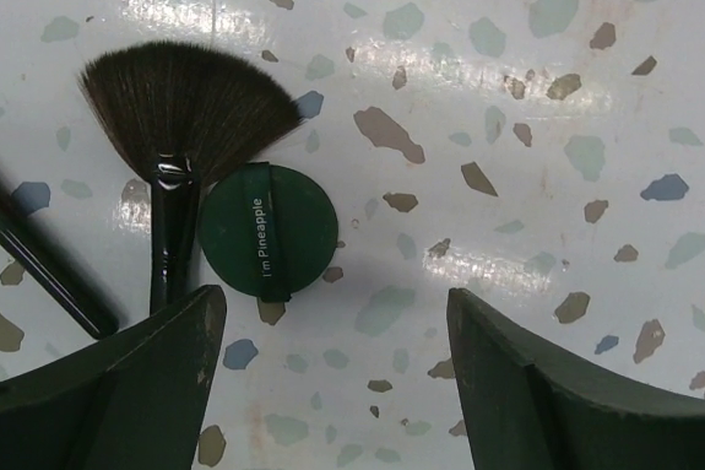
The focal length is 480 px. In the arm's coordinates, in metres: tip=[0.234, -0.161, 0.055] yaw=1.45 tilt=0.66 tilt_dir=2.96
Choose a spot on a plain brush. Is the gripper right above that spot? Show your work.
Plain brush: pixel (34, 255)
Going straight down, the gripper lands at: (333, 263)
Error right in the image ≈ -0.110 m
Error up in the image ≈ 0.007 m
Image right, in the arm's axes = (cos(yaw), sin(yaw)) = (cos(1.45), sin(1.45)) = (0.121, 0.993)
Image up, in the arm's axes = (-sin(yaw), cos(yaw)) = (-0.993, 0.121)
Move = error right × image right + error up × image up = -0.110 × (0.121, 0.993) + 0.007 × (-0.993, 0.121) = (-0.020, -0.108) m
Goal = tip + move = (0.234, -0.161) + (-0.020, -0.108) = (0.214, -0.269) m
Length of the move = √((-0.020)² + (-0.108)²) = 0.110 m
Lined up (within 0.02 m)? 0.110 ≥ 0.02, so no
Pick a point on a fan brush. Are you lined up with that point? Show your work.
Fan brush: pixel (182, 131)
Going straight down, the gripper lands at: (333, 263)
Error right in the image ≈ -0.053 m
Error up in the image ≈ 0.052 m
Image right, in the arm's axes = (cos(yaw), sin(yaw)) = (cos(1.45), sin(1.45)) = (0.121, 0.993)
Image up, in the arm's axes = (-sin(yaw), cos(yaw)) = (-0.993, 0.121)
Move = error right × image right + error up × image up = -0.053 × (0.121, 0.993) + 0.052 × (-0.993, 0.121) = (-0.058, -0.046) m
Goal = tip + move = (0.234, -0.161) + (-0.058, -0.046) = (0.176, -0.207) m
Length of the move = √((-0.058)² + (-0.046)²) = 0.074 m
Lined up (within 0.02 m)? 0.074 ≥ 0.02, so no
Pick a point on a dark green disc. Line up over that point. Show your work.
Dark green disc: pixel (267, 231)
Going straight down, the gripper lands at: (333, 263)
Error right in the image ≈ -0.024 m
Error up in the image ≈ 0.016 m
Image right, in the arm's axes = (cos(yaw), sin(yaw)) = (cos(1.45), sin(1.45)) = (0.121, 0.993)
Image up, in the arm's axes = (-sin(yaw), cos(yaw)) = (-0.993, 0.121)
Move = error right × image right + error up × image up = -0.024 × (0.121, 0.993) + 0.016 × (-0.993, 0.121) = (-0.019, -0.022) m
Goal = tip + move = (0.234, -0.161) + (-0.019, -0.022) = (0.215, -0.183) m
Length of the move = √((-0.019)² + (-0.022)²) = 0.029 m
Lined up before the move (within 0.02 m)? 0.029 ≥ 0.02, so no
